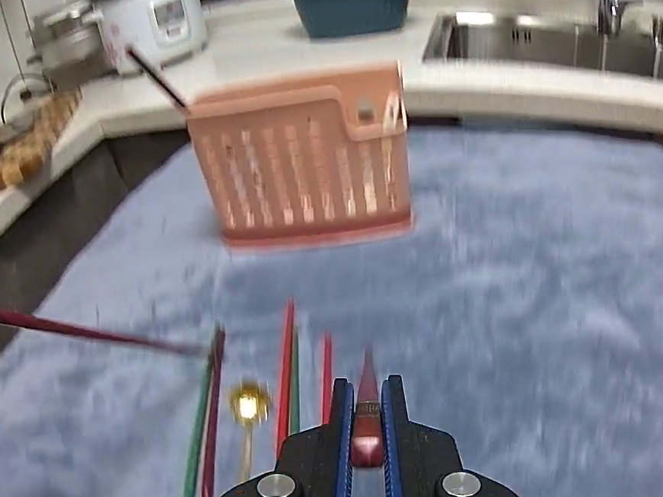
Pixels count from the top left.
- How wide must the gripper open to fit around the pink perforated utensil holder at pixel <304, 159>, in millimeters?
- It's about 180 mm across.
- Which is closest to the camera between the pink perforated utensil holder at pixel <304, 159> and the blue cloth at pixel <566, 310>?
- That's the blue cloth.
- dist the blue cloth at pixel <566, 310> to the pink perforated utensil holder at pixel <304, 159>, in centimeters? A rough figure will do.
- That's roughly 24 cm.
